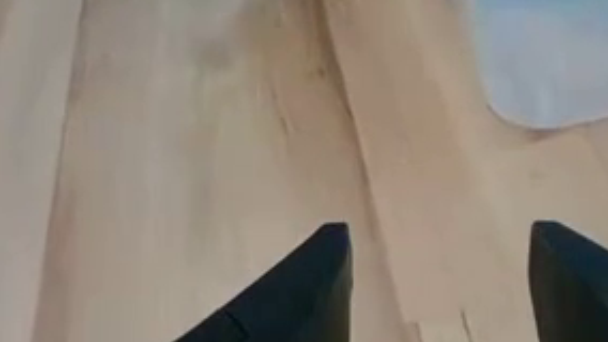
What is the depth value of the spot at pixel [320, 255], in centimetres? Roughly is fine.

9

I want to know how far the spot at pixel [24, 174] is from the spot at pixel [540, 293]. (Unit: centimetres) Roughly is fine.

29

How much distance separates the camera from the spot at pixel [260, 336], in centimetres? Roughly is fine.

7

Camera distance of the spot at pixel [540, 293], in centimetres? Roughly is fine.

10

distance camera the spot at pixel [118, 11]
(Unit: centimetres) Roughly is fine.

40

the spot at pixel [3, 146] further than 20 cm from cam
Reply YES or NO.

YES.

